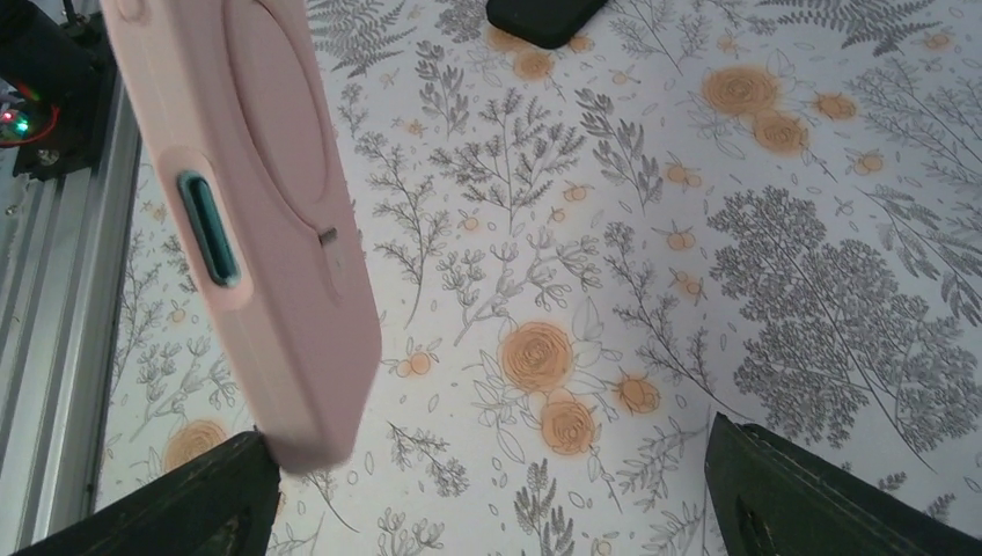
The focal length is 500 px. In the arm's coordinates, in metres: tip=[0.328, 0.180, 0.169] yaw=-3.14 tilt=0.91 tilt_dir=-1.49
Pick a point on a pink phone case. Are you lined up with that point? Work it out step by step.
Pink phone case: pixel (215, 60)
Where the gripper would land, going straight down: (542, 502)
Gap right in the image ~ -0.042 m
Gap up in the image ~ 0.057 m
Image right, in the arm's axes = (cos(yaw), sin(yaw)) = (cos(-3.14), sin(-3.14)) = (-1.000, -0.002)
Image up, in the arm's axes = (-sin(yaw), cos(yaw)) = (0.002, -1.000)
Move = gap right * image right + gap up * image up = -0.042 * (-1.000, -0.002) + 0.057 * (0.002, -1.000) = (0.042, -0.057) m
Goal = tip + move = (0.328, 0.180) + (0.042, -0.057) = (0.370, 0.123) m
Distance to move = sqrt(0.042**2 + (-0.057)**2) = 0.071 m
Lined up (within 0.02 m)? 0.071 >= 0.02, so no
